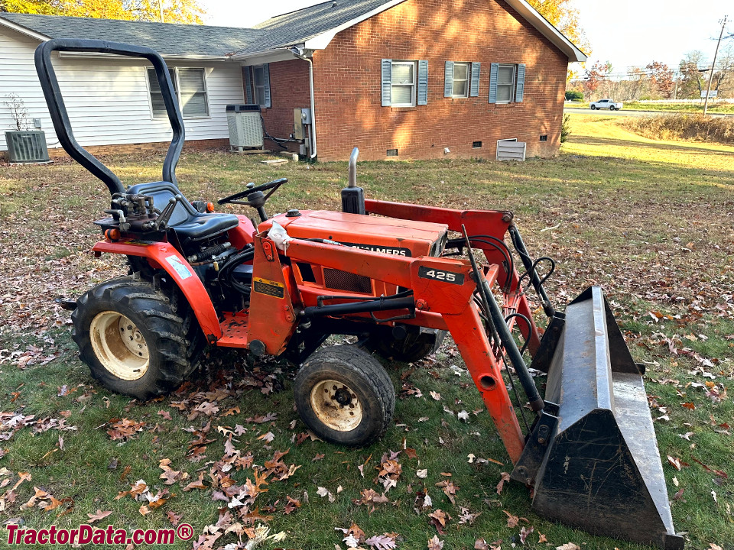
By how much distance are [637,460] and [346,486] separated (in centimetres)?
169

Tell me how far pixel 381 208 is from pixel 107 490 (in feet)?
9.28

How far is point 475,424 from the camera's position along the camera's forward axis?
3.77m

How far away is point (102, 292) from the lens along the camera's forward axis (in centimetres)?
380

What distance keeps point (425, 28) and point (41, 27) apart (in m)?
11.6

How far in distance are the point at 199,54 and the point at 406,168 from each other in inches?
312

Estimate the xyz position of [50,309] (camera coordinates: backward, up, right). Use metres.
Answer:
(-5.62, -0.38, -3.41)

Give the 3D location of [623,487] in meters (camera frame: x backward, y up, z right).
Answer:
(-2.57, -1.05, 1.27)

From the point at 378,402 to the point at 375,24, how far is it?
1385 cm

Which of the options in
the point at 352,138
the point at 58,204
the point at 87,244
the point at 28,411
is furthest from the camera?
the point at 352,138

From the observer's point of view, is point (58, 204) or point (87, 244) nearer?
point (87, 244)

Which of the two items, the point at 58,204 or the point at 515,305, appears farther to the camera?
the point at 58,204

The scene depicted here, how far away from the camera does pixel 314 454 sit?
11.2 feet

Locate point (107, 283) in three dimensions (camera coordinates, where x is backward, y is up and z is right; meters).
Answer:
(-3.90, -0.06, -1.94)

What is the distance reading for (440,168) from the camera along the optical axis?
49.0ft

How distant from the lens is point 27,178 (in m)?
11.7

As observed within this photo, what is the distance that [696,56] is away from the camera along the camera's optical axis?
73.9 m

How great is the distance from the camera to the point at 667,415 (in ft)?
12.6

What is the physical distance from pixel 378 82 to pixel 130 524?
46.9 ft

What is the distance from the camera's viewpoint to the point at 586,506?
2.69 m

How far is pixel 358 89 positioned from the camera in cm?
1500

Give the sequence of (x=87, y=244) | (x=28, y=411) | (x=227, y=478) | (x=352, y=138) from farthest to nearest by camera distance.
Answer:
(x=352, y=138), (x=87, y=244), (x=28, y=411), (x=227, y=478)

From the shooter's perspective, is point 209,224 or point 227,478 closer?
point 227,478
